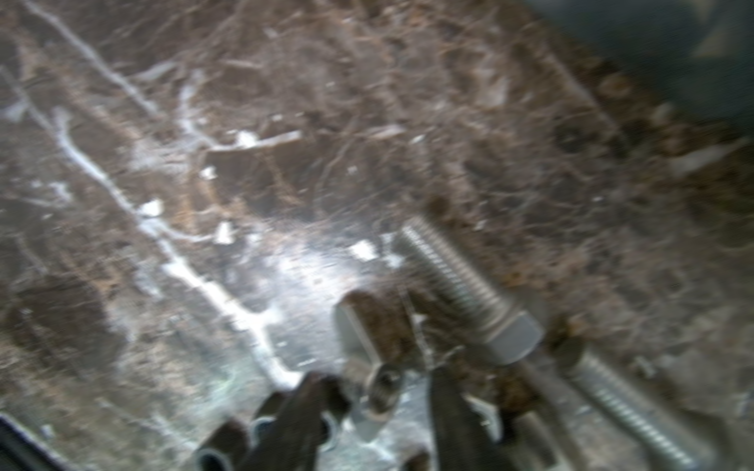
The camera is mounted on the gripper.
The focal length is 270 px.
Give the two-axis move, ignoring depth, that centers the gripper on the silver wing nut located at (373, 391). Correction is 0 mm left and 2 mm down.
